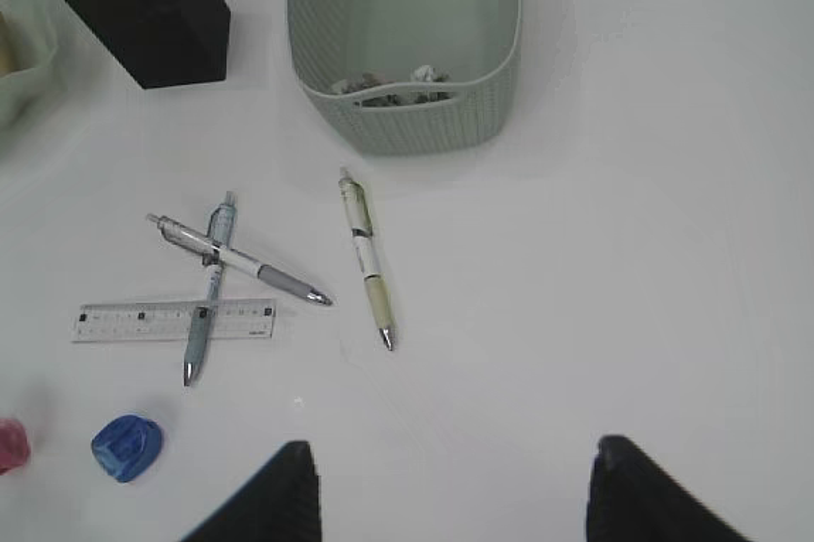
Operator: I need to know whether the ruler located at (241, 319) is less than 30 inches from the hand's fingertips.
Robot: Yes.
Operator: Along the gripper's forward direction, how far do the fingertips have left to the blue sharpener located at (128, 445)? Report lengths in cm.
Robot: Roughly 29.3 centimetres ahead of the tips.
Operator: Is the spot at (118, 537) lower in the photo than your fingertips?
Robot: Yes.
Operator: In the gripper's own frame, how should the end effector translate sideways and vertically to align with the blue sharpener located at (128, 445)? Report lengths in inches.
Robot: Move 8.2 inches left and 7.9 inches down.
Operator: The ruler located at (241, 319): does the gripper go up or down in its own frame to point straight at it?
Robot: It's down in the gripper's frame.
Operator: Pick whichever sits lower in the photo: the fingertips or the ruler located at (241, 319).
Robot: The fingertips are lower in the photo.
